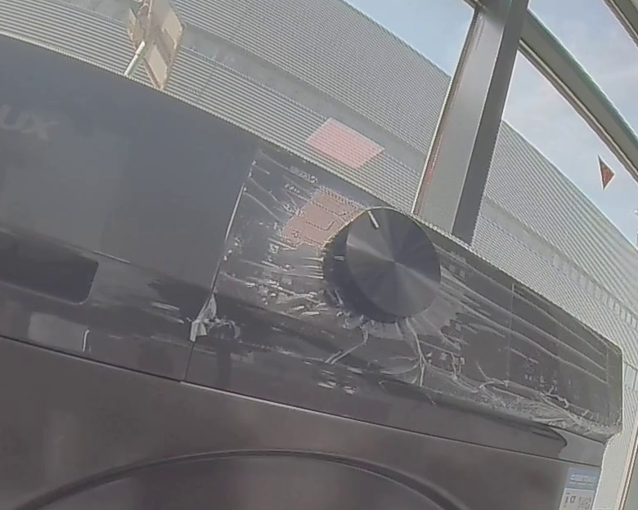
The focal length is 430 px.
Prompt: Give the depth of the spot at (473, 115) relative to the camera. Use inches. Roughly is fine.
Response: 42 inches.

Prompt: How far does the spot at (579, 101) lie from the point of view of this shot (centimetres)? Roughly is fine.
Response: It's 142 centimetres away.

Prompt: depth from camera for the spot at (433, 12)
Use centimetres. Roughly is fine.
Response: 125 centimetres or so.

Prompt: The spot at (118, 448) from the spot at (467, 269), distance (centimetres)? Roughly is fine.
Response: ~22 centimetres

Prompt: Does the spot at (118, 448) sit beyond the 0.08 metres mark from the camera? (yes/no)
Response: Yes

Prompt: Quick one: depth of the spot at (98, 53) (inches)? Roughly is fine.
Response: About 34 inches from the camera.

